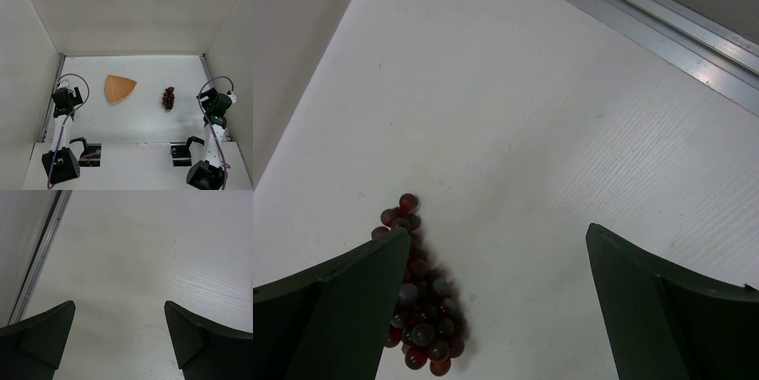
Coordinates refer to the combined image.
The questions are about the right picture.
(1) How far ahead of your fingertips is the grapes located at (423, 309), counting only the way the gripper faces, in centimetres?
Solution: Around 2.5 cm to go.
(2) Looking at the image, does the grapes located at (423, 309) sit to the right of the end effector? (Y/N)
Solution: N
